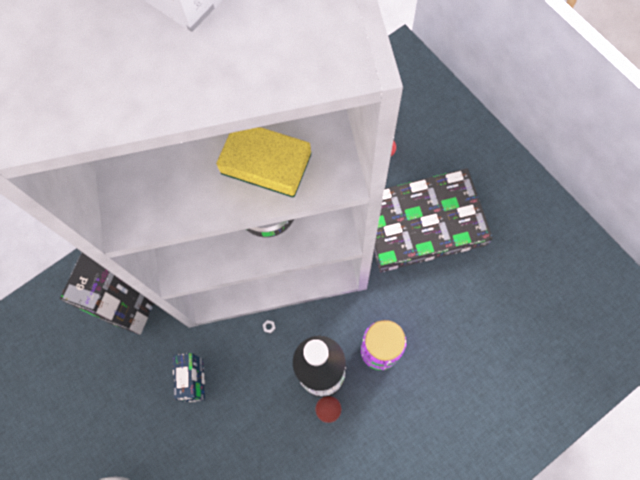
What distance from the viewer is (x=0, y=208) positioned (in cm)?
202.8

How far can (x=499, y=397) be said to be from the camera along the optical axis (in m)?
1.034

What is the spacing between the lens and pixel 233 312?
1.077 m

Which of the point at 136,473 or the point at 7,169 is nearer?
the point at 7,169

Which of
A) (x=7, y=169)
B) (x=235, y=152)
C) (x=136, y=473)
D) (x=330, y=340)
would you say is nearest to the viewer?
(x=7, y=169)

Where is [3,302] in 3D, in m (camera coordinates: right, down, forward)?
(-0.573, 0.113, 1.112)

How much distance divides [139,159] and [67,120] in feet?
0.754

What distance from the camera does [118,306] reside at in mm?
957

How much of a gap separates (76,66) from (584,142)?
88.2 cm

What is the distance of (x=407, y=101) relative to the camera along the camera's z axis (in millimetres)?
1209

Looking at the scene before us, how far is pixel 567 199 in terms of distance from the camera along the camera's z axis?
1.137 m

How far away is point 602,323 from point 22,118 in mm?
964

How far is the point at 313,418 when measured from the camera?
1.034 meters

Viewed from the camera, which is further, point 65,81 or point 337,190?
point 337,190

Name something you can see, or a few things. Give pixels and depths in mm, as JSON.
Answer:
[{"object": "sponge", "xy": [265, 159], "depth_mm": 654}, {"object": "jar", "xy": [383, 345], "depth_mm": 938}]

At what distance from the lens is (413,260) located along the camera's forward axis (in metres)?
1.082

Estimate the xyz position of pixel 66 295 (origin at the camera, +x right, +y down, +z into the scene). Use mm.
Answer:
(-365, 80, 884)

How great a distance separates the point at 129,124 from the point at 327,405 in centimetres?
66.5
